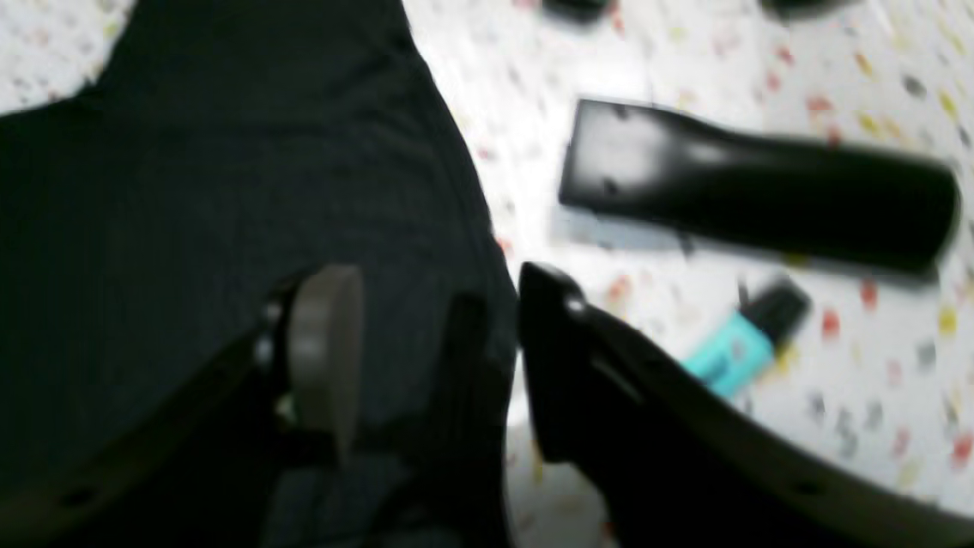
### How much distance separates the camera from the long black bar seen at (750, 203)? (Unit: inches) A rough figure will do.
Estimated at 9 in.

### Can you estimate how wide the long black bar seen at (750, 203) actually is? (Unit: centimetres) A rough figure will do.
5 cm, roughly.

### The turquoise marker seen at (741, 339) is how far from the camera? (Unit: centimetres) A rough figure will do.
About 22 cm.

